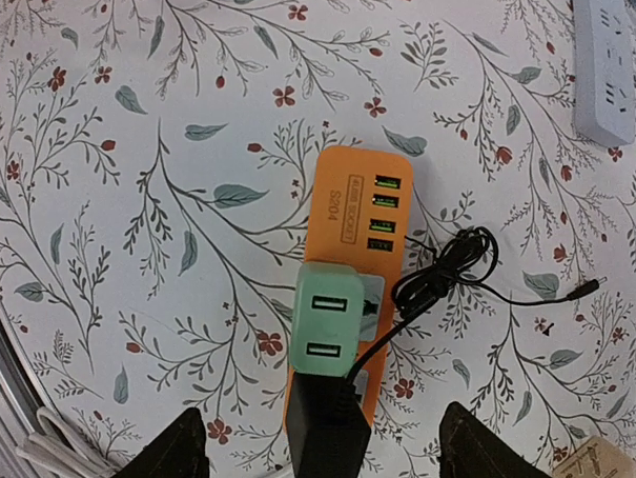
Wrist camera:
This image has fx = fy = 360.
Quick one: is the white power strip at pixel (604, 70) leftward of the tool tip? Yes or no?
No
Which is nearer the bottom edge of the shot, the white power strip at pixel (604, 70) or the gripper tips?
The gripper tips
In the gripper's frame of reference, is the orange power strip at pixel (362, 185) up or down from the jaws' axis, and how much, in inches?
Up: 1.5 inches
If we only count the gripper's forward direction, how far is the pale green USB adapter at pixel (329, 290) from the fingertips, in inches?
1.9 inches
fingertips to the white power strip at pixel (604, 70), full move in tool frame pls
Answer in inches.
Right: 7.9 inches, then up: 4.8 inches, then forward: 5.7 inches
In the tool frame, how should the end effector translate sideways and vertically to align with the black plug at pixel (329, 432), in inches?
Right: 0.1 inches, then down: 1.0 inches
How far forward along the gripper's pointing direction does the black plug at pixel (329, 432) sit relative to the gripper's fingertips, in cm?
1.6 centimeters
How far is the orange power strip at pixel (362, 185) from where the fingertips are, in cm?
11.4 centimeters
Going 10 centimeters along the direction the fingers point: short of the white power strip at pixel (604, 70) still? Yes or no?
Yes
